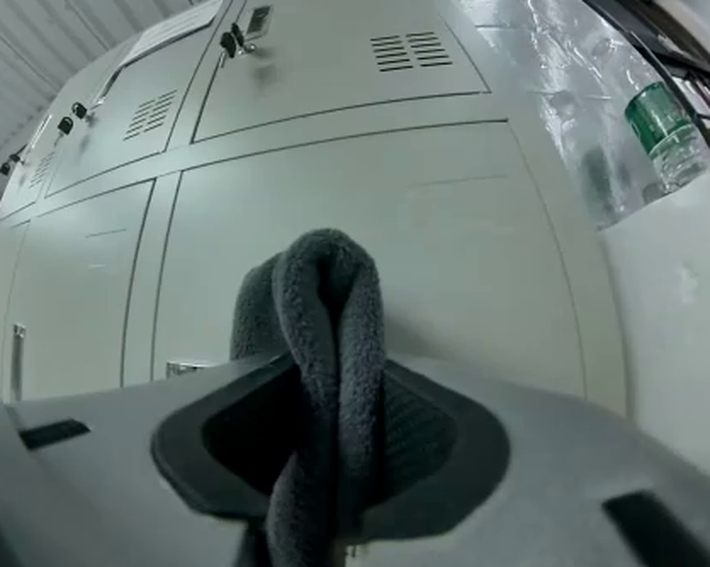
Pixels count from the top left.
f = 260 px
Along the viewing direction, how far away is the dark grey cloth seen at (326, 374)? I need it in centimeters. About 9.4cm.
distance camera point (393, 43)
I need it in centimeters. About 17.6cm.
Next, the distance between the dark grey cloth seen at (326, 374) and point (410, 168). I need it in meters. About 0.130m.
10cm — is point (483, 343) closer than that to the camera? Nope.
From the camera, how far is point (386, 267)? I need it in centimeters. About 14.4cm.
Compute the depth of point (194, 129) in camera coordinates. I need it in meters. About 0.181m.
